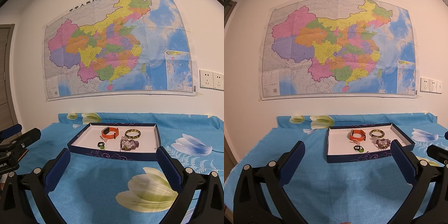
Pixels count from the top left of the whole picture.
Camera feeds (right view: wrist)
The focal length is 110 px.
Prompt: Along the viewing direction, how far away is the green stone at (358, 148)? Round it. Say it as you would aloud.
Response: Thirty-three centimetres

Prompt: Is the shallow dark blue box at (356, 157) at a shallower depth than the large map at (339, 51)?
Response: Yep

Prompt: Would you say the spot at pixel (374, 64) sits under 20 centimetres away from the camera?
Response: Nope

